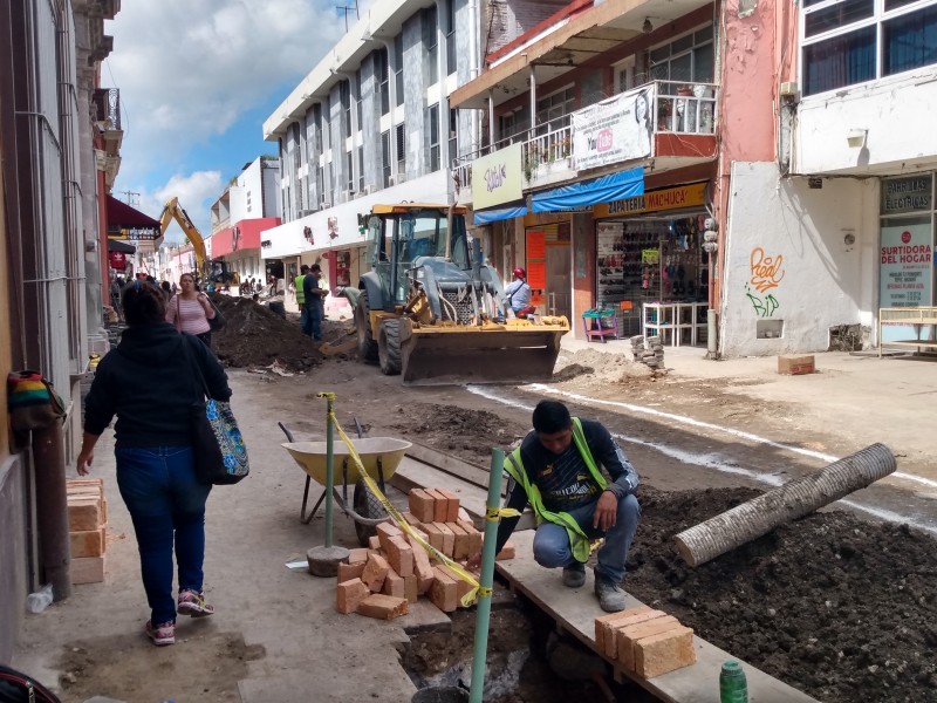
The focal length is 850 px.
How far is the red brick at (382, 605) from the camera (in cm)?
432.4
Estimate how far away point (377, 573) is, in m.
4.48
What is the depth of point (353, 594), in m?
4.37
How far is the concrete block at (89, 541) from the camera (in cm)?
469.9
